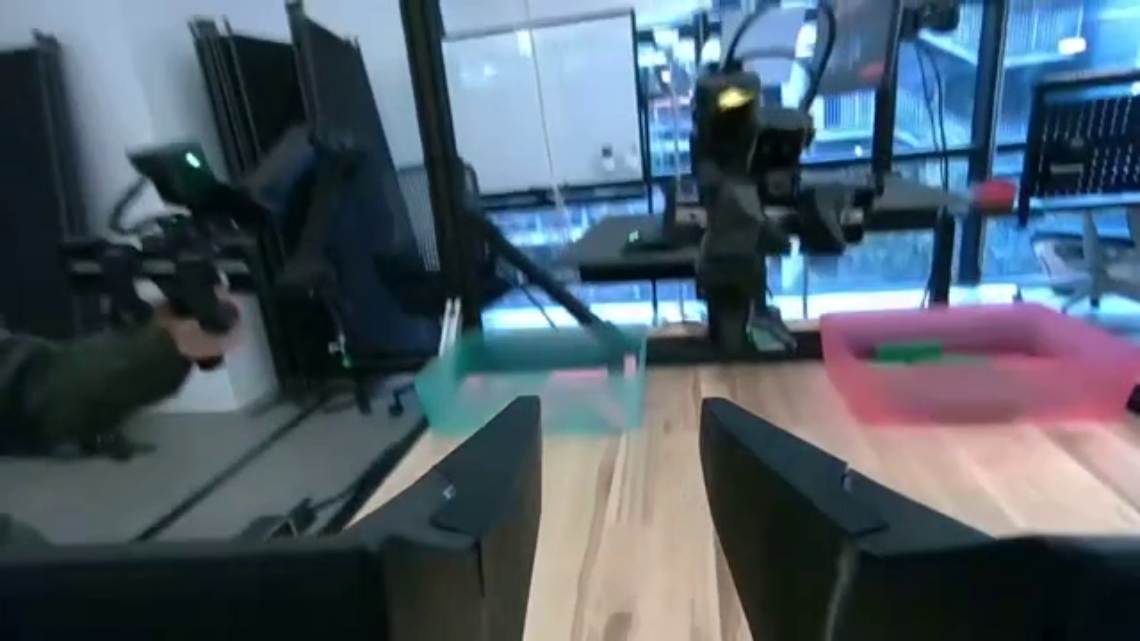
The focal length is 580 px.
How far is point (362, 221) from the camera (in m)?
2.815
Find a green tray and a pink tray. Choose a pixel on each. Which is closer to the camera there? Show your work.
Green tray: at (556, 365), depth ≈ 77.7 cm
Pink tray: at (1055, 373), depth ≈ 53.5 cm
Compare the depths: 53.5 < 77.7
Answer: pink tray
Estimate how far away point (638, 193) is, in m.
3.249
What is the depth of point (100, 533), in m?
2.098
